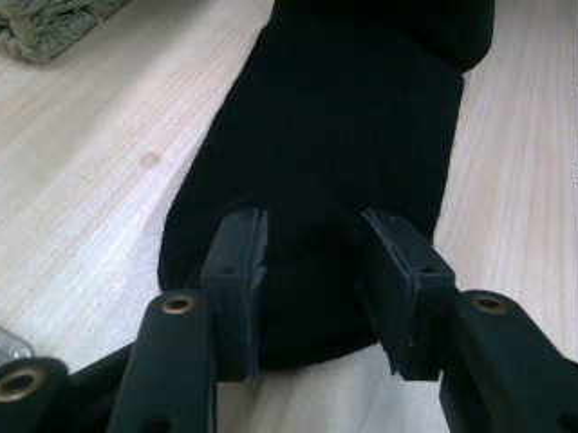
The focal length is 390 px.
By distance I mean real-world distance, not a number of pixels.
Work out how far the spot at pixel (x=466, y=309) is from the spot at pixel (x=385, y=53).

My estimate is 4.9 inches.

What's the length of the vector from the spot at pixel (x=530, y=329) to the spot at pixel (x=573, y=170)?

The distance is about 5.7 inches.

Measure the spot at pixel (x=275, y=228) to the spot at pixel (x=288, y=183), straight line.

Estimated: 0.7 inches.

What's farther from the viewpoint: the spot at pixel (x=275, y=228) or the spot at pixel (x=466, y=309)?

The spot at pixel (x=275, y=228) is the more distant one.

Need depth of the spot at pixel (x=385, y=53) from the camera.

That's 6.3 inches.

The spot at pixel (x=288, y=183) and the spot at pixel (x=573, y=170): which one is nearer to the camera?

The spot at pixel (x=288, y=183) is in front.

